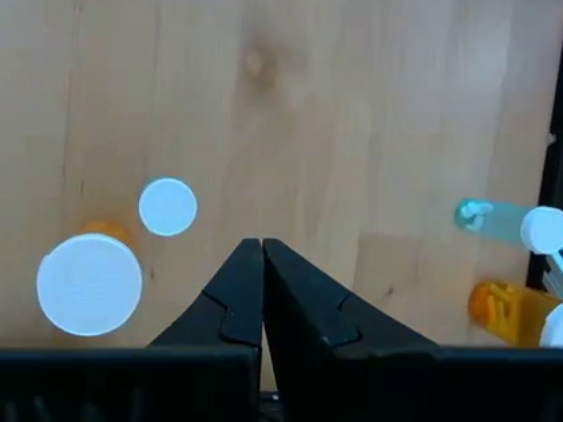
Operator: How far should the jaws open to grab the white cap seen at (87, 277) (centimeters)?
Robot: 4.5 centimeters
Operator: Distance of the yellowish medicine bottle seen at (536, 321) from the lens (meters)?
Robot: 0.258 meters
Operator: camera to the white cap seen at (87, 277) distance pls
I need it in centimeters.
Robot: 19.1 centimeters
